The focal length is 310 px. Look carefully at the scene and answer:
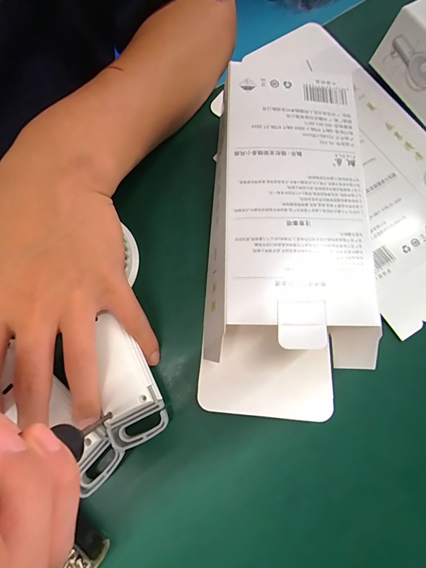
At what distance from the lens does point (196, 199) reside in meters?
0.258

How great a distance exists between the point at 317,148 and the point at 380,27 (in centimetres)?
14.7

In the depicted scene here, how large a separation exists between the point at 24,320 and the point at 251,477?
18.4 cm

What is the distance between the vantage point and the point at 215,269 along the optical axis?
22.4 centimetres

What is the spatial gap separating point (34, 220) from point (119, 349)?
0.094 meters

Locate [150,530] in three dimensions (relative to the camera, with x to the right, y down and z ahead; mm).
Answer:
(-44, 174, 215)

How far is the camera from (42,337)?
6.86 inches

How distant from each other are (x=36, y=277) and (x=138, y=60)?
16.8 cm

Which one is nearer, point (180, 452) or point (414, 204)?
point (180, 452)

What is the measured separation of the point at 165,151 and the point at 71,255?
5.63 inches

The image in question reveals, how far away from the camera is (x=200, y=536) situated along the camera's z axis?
215 millimetres

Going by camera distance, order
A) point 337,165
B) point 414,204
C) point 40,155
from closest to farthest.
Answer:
1. point 40,155
2. point 337,165
3. point 414,204

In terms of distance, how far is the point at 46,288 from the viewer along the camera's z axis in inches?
6.85

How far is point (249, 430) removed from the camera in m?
0.218

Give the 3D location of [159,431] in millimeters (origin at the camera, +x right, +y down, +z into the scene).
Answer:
(-35, 97, 202)

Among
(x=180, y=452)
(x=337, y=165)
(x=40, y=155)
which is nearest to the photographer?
(x=40, y=155)

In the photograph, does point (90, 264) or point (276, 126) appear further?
point (276, 126)

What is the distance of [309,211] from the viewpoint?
0.204m

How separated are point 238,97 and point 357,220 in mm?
119

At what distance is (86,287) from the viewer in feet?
0.606

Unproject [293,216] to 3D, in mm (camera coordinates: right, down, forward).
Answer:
(53, -44, 202)

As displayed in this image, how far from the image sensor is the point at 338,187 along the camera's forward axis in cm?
20.5

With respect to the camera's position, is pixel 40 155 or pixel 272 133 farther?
pixel 272 133
